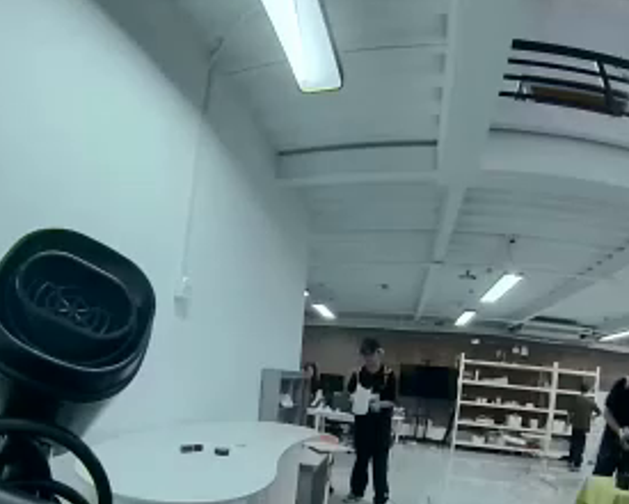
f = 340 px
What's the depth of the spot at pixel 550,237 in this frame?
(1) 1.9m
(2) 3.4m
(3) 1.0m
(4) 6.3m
2

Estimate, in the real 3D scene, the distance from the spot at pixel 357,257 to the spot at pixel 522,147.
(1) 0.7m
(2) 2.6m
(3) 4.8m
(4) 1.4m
2

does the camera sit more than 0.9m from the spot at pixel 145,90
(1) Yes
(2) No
1

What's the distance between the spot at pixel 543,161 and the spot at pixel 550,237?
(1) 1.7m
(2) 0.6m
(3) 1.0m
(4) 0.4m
1

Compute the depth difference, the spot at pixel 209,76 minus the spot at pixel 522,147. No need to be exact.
-0.5m

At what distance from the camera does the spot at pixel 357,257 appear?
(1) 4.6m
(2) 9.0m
1

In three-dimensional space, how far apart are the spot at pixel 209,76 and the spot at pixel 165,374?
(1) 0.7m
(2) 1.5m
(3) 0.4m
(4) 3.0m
2

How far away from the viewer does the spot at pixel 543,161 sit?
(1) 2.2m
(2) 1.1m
1

